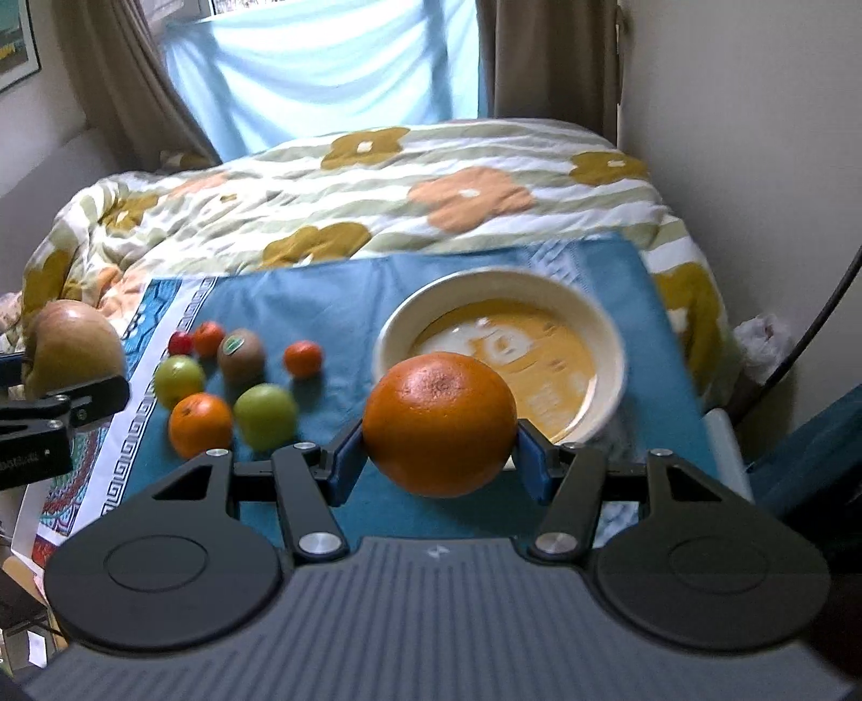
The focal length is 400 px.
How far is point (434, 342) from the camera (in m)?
0.365
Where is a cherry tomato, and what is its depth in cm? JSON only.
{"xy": [181, 343], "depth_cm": 38.4}
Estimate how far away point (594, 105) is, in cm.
126.6
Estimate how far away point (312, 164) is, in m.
1.155
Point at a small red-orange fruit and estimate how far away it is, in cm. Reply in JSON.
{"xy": [209, 338], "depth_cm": 37.8}
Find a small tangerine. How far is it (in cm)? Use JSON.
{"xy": [303, 357], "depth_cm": 34.4}
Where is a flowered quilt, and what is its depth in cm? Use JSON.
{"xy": [377, 184], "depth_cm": 99.7}
